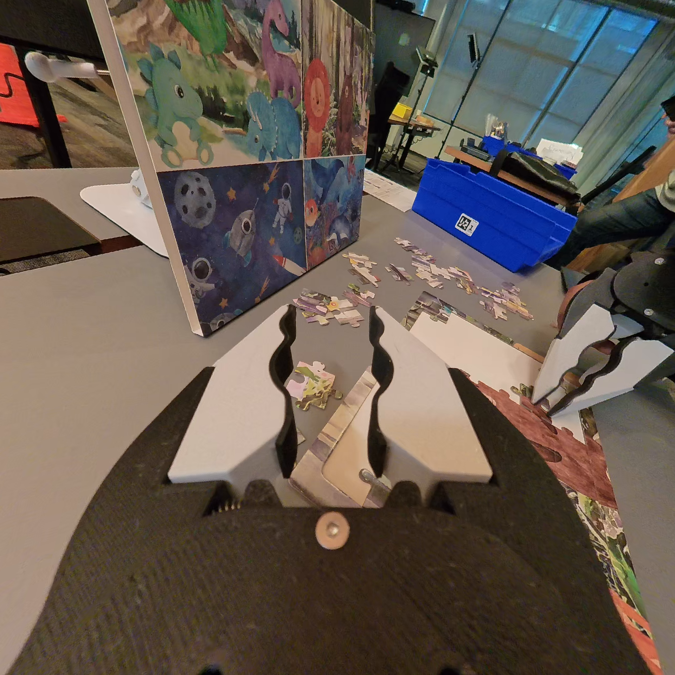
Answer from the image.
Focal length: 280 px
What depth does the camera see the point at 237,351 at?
approx. 0.101 m
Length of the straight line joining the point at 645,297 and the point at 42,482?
approx. 0.415 m
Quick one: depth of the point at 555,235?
approx. 0.634 m
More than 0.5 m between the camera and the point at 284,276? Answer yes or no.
no
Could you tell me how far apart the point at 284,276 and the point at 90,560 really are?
approx. 0.258 m
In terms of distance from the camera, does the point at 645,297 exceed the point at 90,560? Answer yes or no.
yes
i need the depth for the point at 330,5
approx. 0.235 m
